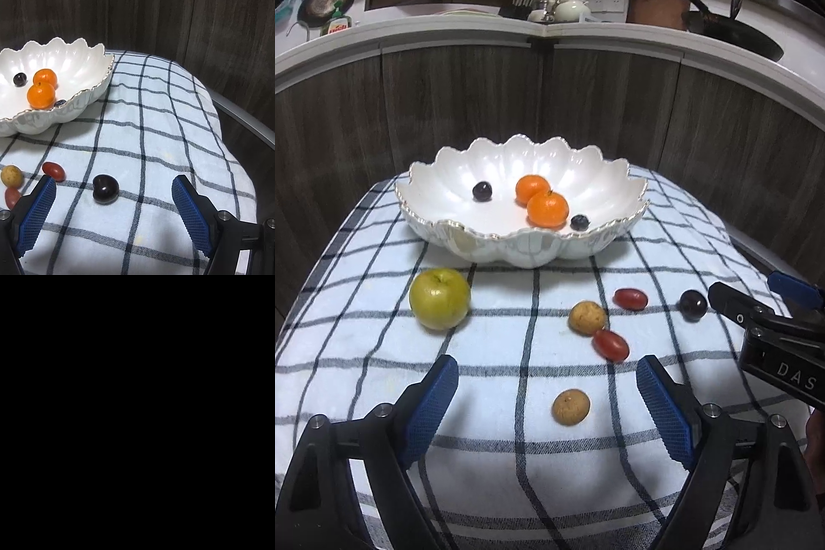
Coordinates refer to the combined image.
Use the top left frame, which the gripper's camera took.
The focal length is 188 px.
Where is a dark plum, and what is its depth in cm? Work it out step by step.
Position in the image: (106, 188)
Endpoints: (93, 189), (119, 189)
Size in pixels = 119 - 93 = 26 px
True size ≈ 2.5 cm
Depth = focal length · true size / size in pixels = 188 · 2.5 / 26 = 18.1 cm
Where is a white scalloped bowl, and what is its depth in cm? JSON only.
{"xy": [80, 101], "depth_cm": 21.1}
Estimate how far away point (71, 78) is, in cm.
35.5
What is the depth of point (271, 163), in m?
0.341
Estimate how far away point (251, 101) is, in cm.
35.2
